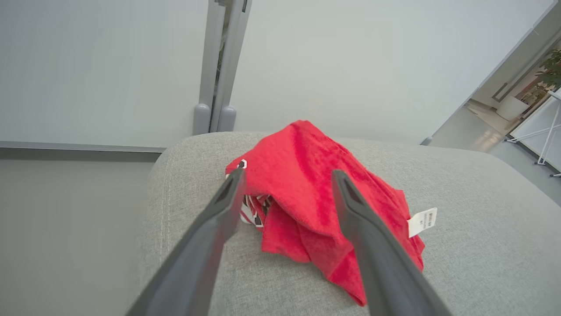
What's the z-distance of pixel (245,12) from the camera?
About 45.1 cm.
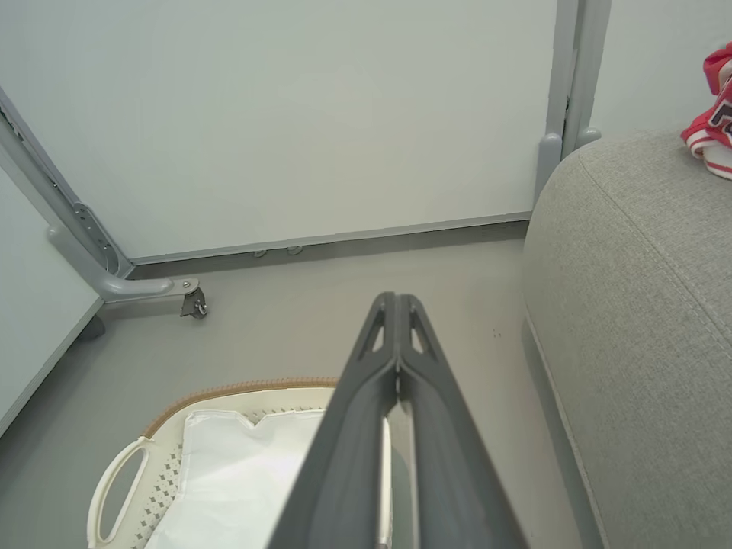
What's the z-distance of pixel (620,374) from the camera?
About 26.6 cm.
